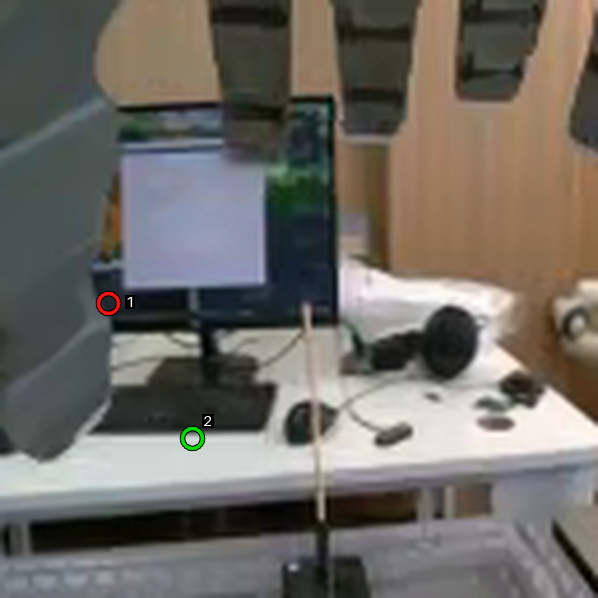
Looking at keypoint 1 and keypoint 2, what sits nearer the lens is keypoint 2.
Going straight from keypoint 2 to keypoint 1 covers 35.5 cm.
